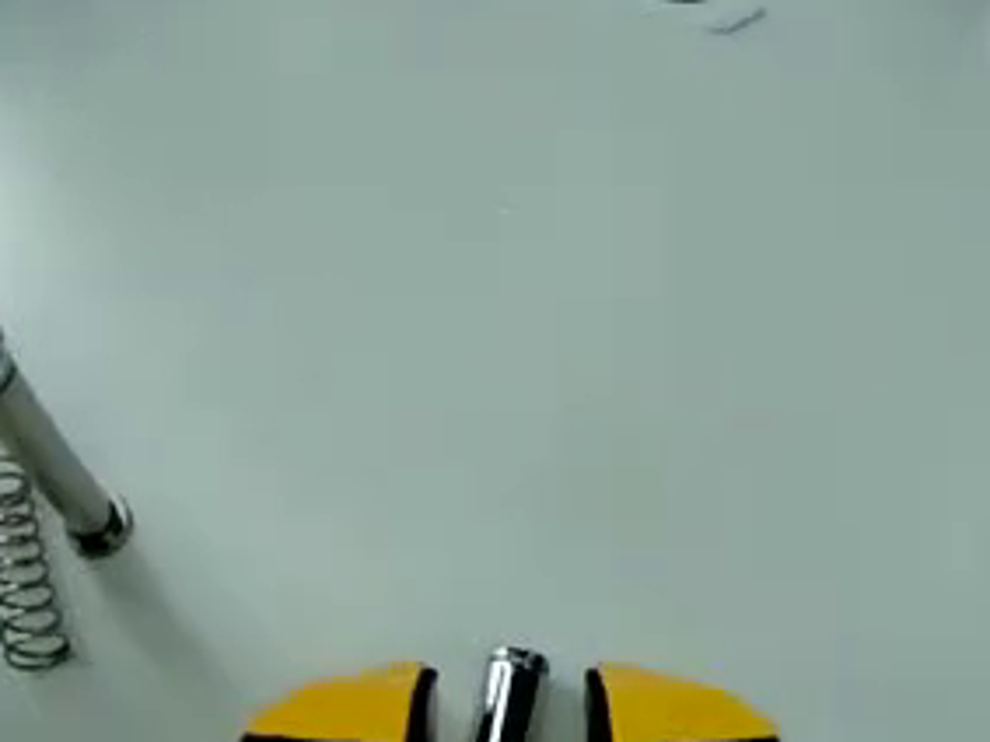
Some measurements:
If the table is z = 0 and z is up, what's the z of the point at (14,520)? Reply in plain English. The point at (14,520) is 0 mm above the table.
